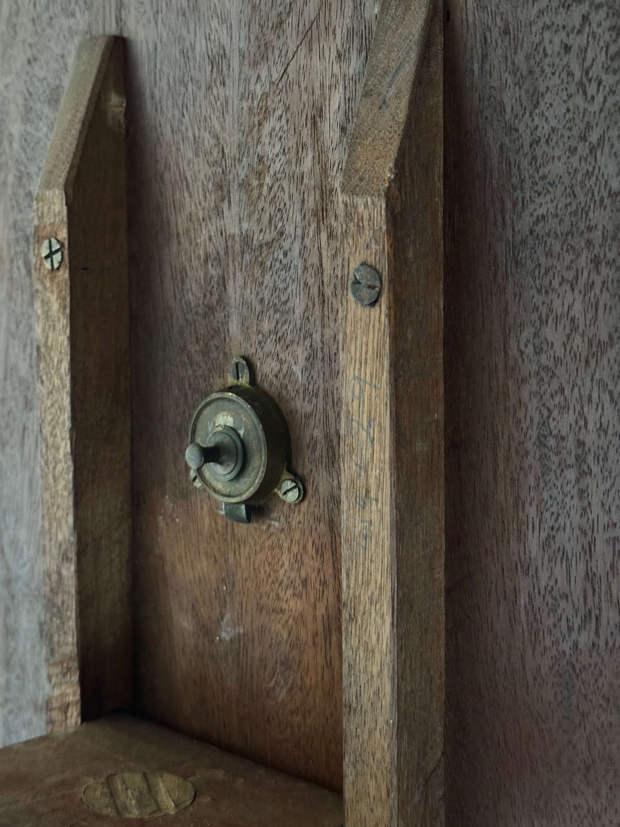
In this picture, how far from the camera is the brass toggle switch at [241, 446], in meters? About 0.330 m.
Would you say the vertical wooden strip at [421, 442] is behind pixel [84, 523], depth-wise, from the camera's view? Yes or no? No.
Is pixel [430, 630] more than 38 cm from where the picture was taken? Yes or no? No.
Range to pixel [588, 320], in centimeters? About 28.2 cm.
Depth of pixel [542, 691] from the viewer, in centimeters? About 29.2 cm.
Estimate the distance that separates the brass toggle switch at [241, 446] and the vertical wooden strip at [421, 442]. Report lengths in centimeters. About 5.7 cm.
